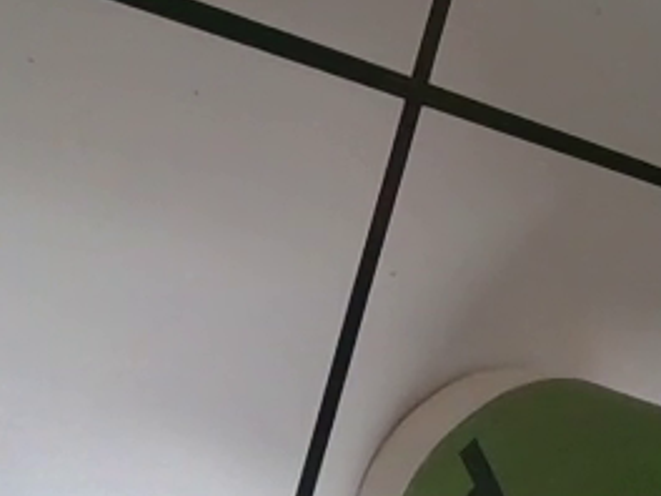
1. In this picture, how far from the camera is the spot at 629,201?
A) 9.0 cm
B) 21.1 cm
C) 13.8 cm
B) 21.1 cm
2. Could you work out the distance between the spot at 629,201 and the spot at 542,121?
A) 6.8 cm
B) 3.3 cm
B) 3.3 cm
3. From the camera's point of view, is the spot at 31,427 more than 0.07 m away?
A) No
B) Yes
B) Yes
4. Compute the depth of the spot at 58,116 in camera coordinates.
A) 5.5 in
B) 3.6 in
A) 5.5 in
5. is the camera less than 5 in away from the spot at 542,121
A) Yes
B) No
B) No
